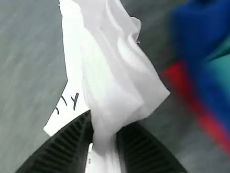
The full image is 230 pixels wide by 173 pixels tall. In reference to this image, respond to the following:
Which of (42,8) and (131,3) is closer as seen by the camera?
(131,3)

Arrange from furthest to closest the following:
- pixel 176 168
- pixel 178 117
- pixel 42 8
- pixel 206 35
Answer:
pixel 42 8, pixel 178 117, pixel 206 35, pixel 176 168

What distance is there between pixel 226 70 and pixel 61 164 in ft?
0.468

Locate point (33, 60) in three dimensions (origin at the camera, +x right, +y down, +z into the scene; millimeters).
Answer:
(-102, -33, 274)

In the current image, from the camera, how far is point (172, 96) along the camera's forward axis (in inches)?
8.10

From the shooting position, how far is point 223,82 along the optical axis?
17.3cm

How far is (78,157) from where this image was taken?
0.314 ft

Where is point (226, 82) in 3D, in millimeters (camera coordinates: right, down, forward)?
(88, -3, 172)

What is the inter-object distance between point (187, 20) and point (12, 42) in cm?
22.2

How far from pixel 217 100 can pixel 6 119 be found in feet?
0.864

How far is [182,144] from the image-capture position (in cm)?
20.9

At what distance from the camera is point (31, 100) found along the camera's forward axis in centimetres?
27.9

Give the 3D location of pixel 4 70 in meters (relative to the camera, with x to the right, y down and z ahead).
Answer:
(-0.150, -0.021, 0.295)

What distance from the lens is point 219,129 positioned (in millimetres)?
184

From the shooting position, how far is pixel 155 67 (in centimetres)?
21.2

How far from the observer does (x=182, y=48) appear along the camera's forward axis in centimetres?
19.1

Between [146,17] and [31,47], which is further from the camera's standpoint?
[31,47]

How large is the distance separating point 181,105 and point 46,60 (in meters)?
0.167

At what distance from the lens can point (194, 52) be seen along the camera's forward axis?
184 millimetres

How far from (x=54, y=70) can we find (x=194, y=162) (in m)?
0.182

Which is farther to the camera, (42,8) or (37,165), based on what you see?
(42,8)

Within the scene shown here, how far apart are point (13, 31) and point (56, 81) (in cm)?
9.5

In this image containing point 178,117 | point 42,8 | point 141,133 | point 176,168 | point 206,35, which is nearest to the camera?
point 176,168
